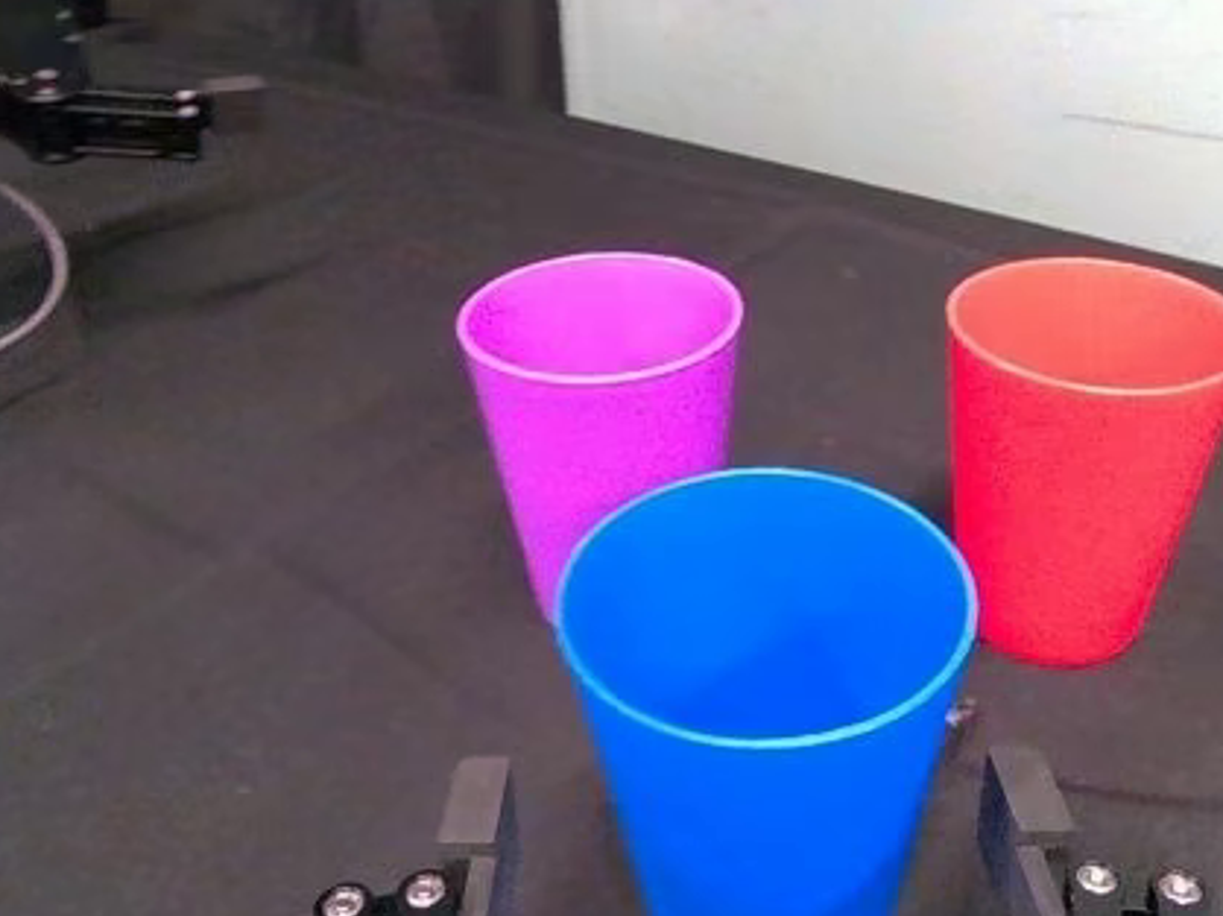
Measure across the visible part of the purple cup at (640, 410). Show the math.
Real size ~ 5.7 cm
Edges: (492, 456), (732, 383)
Size in pixels = sqrt((732 - 492)**2 + (456 - 383)**2) = 251 px
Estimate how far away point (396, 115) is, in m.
0.665
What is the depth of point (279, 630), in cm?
29.7
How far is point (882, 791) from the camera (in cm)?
16.4
